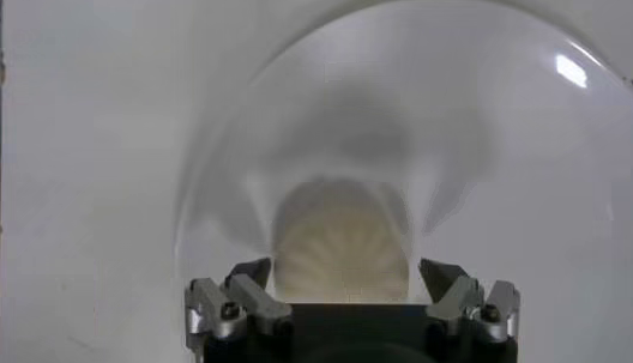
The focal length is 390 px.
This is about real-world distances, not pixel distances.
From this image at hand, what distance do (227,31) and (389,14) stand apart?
9.8 centimetres

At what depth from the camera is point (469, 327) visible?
0.15 meters

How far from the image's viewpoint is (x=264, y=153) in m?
0.23

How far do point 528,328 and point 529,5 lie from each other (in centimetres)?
21.7

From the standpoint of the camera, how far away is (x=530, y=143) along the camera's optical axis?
0.25 metres

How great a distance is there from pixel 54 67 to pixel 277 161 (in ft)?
0.47

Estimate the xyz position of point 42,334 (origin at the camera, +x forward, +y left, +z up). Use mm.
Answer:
(238, 163, -91)

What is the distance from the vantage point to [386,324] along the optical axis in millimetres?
153

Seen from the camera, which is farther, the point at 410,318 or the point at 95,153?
the point at 95,153

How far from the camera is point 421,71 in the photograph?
0.771ft

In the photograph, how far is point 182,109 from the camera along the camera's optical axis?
0.784ft

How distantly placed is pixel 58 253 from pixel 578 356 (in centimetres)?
34.2

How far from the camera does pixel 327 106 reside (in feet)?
0.76

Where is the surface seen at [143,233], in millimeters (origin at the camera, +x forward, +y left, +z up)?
(240, 105, -31)

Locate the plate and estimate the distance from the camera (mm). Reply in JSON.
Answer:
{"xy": [565, 193], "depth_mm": 255}

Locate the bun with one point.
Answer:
[342,252]

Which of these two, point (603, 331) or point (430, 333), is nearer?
point (430, 333)

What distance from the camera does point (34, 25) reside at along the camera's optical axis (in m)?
0.23

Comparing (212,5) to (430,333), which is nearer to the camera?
(430,333)
